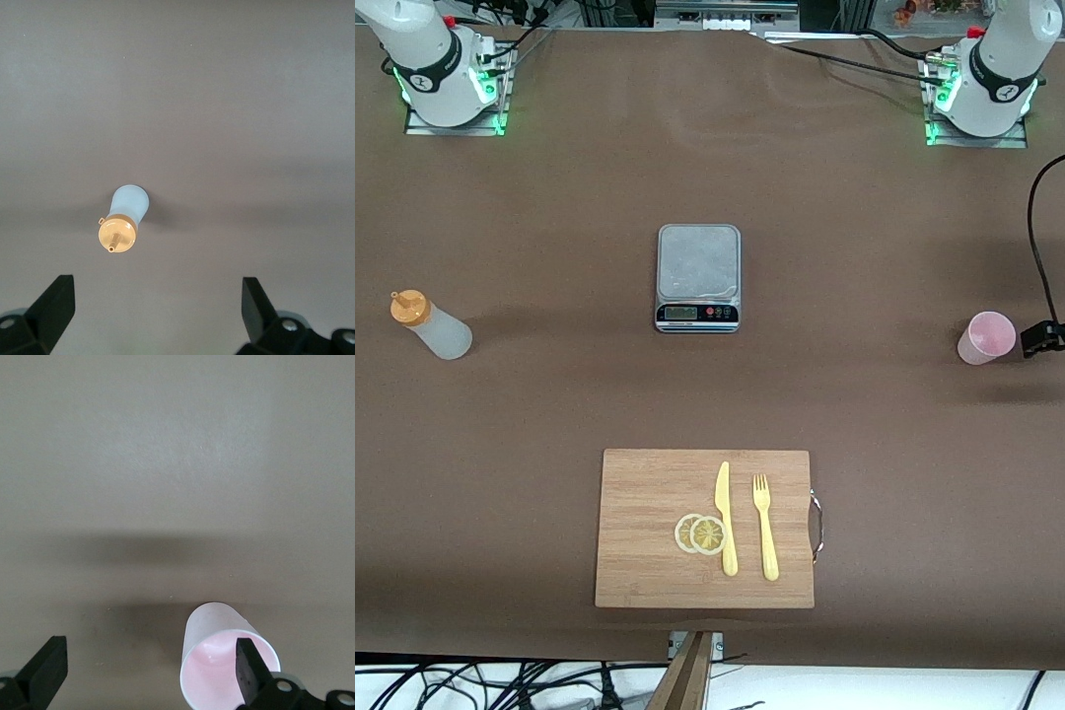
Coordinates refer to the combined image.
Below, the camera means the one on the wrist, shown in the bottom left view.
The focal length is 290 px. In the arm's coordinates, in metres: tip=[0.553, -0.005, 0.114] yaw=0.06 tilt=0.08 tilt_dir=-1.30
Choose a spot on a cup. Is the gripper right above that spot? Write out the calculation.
Cup: at (216, 654)
Spot straight below the gripper: (158, 577)
Error right in the image ≈ 0.057 m
Error up in the image ≈ -0.080 m
Image right, in the arm's axes = (cos(yaw), sin(yaw)) = (cos(0.06), sin(0.06)) = (0.998, 0.060)
Image up, in the arm's axes = (-sin(yaw), cos(yaw)) = (-0.060, 0.998)
Move = error right · image right + error up · image up = 0.057 · (0.998, 0.060) + (-0.080) · (-0.060, 0.998) = (0.062, -0.076) m
Goal = tip + move = (0.553, -0.005) + (0.062, -0.076) = (0.615, -0.081) m
Distance to move = √(0.062² + (-0.076)²) = 0.098 m
Lined up (within 0.02 m)? 0.098 ≥ 0.02, so no
